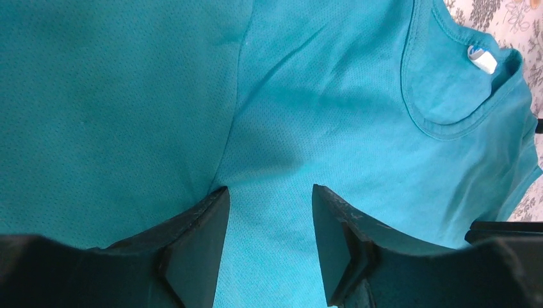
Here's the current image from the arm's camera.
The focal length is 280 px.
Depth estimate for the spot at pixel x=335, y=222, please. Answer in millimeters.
91 mm

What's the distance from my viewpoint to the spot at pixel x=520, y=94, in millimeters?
299 mm

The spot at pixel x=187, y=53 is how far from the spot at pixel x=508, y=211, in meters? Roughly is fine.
0.46 m

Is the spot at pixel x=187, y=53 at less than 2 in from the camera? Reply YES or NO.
NO

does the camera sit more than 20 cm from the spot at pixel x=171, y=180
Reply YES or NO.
NO

